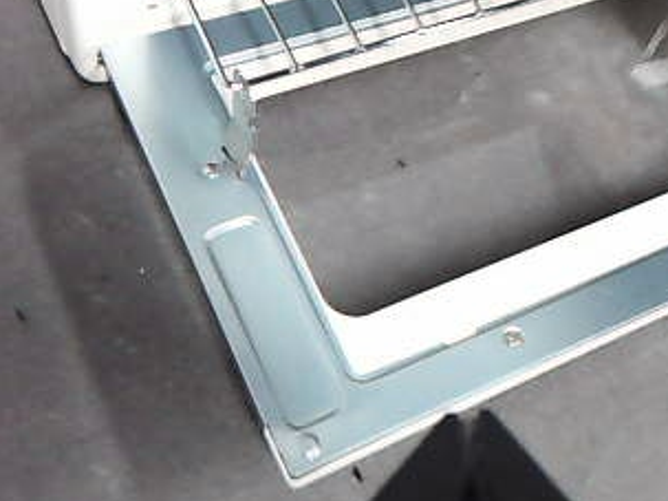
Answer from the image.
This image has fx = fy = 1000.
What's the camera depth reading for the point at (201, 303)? That's 36.5 centimeters.
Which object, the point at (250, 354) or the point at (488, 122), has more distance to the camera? The point at (488, 122) is the more distant one.
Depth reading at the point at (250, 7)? Close to 35.9 centimeters.
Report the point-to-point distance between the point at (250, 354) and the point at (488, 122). It comes to 15.8 centimeters.
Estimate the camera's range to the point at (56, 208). Approximately 37.2 centimeters.
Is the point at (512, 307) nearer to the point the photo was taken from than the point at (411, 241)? Yes
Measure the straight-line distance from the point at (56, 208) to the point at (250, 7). Best guess: 9.9 centimeters.
